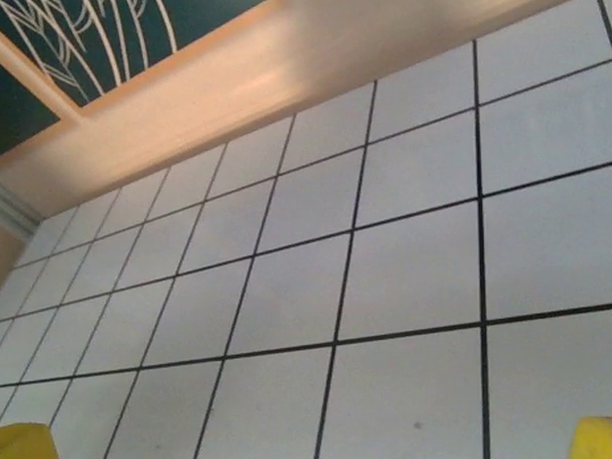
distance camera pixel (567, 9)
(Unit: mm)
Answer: 439 mm
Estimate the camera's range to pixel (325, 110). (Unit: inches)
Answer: 21.8 in
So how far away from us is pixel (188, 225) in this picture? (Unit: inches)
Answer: 22.1 in
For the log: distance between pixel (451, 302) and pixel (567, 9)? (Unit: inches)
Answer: 11.2 in
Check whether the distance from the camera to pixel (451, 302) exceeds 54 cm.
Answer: No
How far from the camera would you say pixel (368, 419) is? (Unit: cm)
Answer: 30.0 cm
